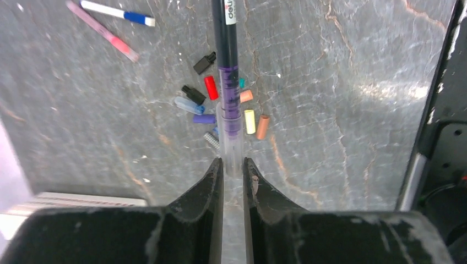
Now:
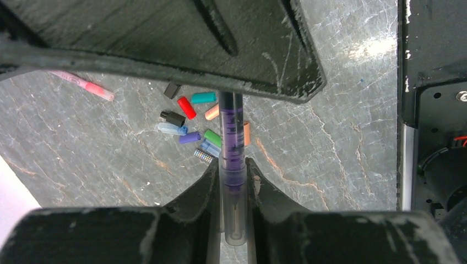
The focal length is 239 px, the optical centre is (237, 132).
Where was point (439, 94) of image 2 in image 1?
[460, 132]
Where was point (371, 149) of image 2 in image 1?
[380, 171]
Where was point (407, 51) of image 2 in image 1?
[440, 85]
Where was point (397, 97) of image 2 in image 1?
[419, 126]
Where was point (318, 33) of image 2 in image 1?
[362, 46]
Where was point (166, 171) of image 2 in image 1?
[167, 148]
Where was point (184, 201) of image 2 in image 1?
on the gripper
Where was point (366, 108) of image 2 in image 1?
[387, 130]
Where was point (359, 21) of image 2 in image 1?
[404, 45]
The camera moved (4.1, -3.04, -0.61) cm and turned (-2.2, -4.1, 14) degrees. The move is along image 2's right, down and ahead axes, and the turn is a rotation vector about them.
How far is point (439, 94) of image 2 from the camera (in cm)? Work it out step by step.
In image 1: (460, 132)
Lens distortion: small
Corrected for the turn = (460, 132) rotated by (2.2, 4.1, -14) degrees = (487, 62)
Parallax in x = 487 − 439 = 48 px
Pixels from centre = 487 − 237 = 250 px
Depth = (focal length × move right − pixels from centre × move ahead) ÷ parallax = (239 × 4.1 − 250 × (-0.61)) ÷ 48 = (979.9 − (-152.5)) ÷ 48 = 1132.4 ÷ 48 = 23.6 cm
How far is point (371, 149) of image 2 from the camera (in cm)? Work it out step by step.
In image 1: (380, 171)
Lens distortion: small
Corrected for the turn = (380, 171) rotated by (2.2, 4.1, -14) degrees = (408, 124)
Parallax in x = 408 − 371 = 37 px
Pixels from centre = 408 − 237 = 171 px
Depth = (focal length × move right − pixels from centre × move ahead) ÷ parallax = (239 × 4.1 − 171 × (-0.61)) ÷ 37 = (979.9 − (-104.31)) ÷ 37 = 1084.21 ÷ 37 = 29.3 cm
